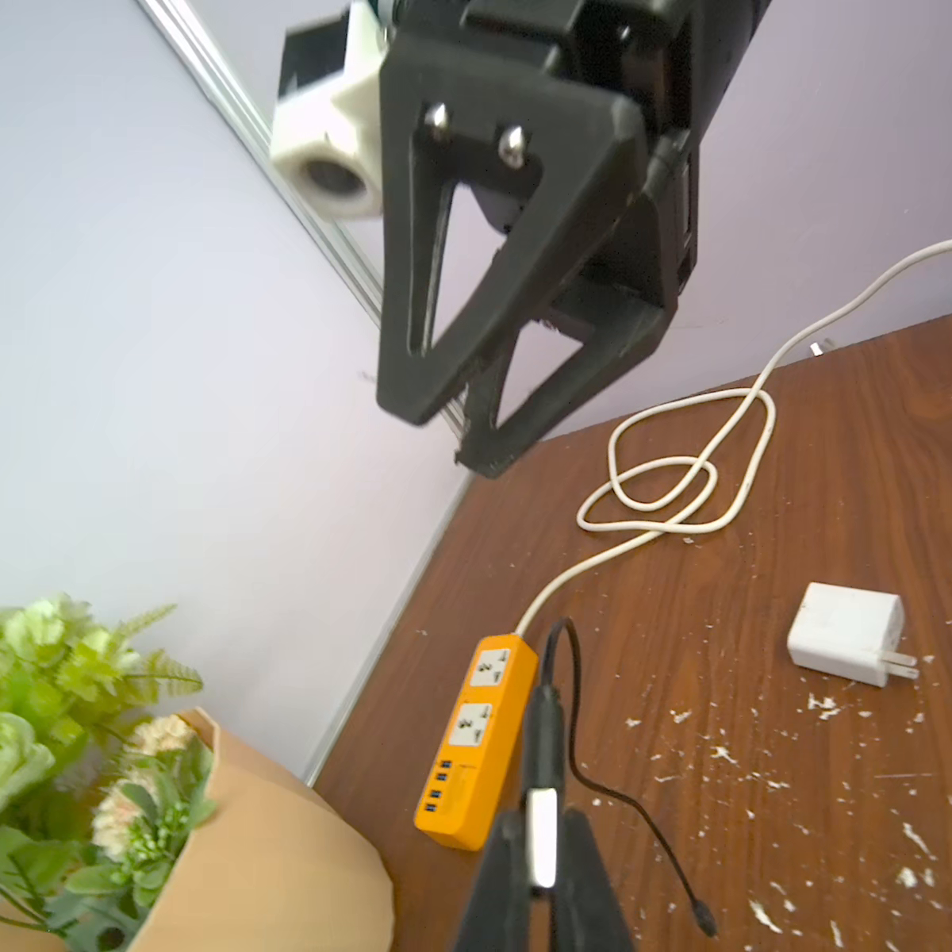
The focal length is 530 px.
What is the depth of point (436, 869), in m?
0.396
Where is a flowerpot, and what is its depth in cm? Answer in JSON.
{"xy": [276, 880], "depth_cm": 30.0}
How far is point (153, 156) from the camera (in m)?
0.515
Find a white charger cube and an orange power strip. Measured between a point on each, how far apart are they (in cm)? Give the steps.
White charger cube: at (847, 626), depth ≈ 32.4 cm
Orange power strip: at (462, 795), depth ≈ 38.9 cm
Gap in the image plane ≈ 27.3 cm
Depth gap = 38.9 − 32.4 = 6.5 cm
Total distance = √(gap in the image plane² + depth gap²) = √(27.3² + 6.5²) = 28.1 cm
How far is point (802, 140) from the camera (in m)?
0.450
